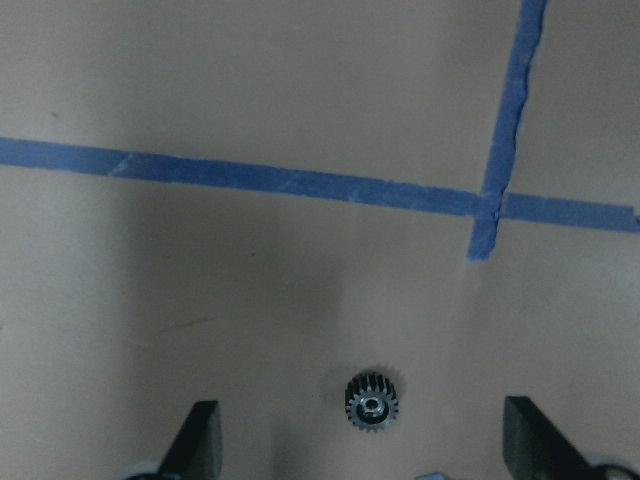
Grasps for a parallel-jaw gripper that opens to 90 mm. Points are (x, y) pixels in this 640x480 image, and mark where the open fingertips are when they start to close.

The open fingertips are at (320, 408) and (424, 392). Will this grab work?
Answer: Yes

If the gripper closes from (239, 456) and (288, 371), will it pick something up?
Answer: No

